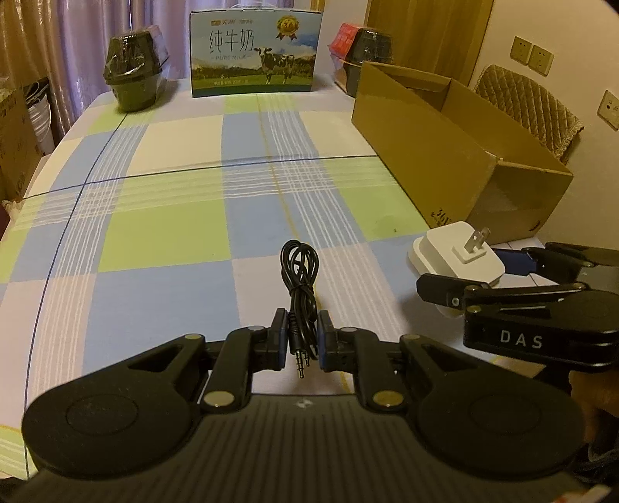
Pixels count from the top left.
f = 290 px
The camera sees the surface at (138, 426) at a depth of 4.5 cm.
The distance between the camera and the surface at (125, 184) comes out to 33.4 cm.
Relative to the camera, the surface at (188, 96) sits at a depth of 54.0 cm.
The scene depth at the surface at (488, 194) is 24.5 cm.
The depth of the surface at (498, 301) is 11.4 cm.
